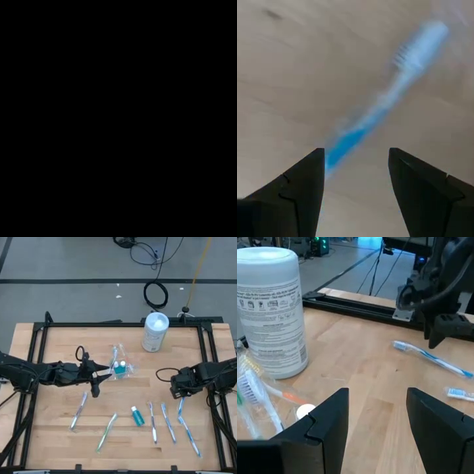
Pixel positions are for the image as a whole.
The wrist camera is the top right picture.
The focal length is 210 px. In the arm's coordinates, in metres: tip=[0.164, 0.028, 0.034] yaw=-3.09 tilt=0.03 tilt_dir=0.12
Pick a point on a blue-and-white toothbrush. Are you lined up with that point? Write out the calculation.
Blue-and-white toothbrush: at (378, 112)
Where the gripper would land: (353, 124)
Gap right in the image: about 0.017 m
Gap up in the image: about 0.009 m
Image right, in the arm's axes = (cos(yaw), sin(yaw)) = (cos(-3.09), sin(-3.09)) = (-0.999, -0.052)
Image up, in the arm's axes = (-sin(yaw), cos(yaw)) = (0.052, -0.999)
Move = gap right * image right + gap up * image up = 0.017 * (-0.999, -0.052) + 0.009 * (0.052, -0.999) = (-0.017, -0.010) m
Target = tip + move = (0.164, 0.028) + (-0.017, -0.010) = (0.147, 0.018) m
Length of the move = sqrt((-0.017)^2 + (-0.010)^2) = 0.01972 m
Lined up (within 0.02 m)? 0.01972 < 0.02, so yes
